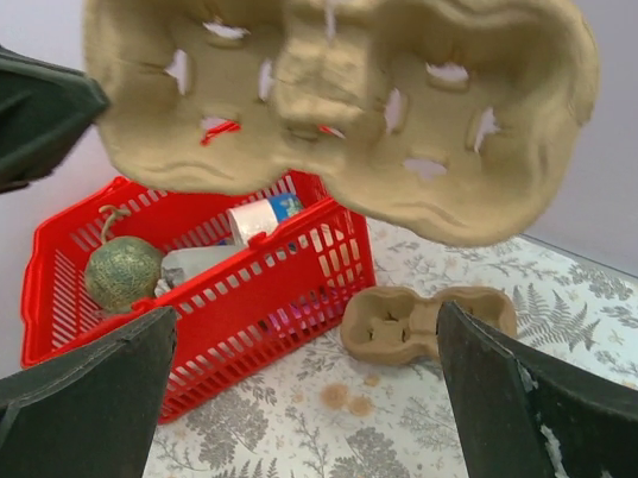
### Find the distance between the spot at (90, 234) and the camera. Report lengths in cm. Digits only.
73.9

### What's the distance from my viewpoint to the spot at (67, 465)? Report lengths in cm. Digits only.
8.1

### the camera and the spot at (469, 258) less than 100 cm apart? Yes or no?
yes

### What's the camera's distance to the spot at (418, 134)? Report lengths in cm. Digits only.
23.1

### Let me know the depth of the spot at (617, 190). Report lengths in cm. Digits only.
57.7

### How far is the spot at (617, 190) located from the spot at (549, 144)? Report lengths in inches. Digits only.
18.7

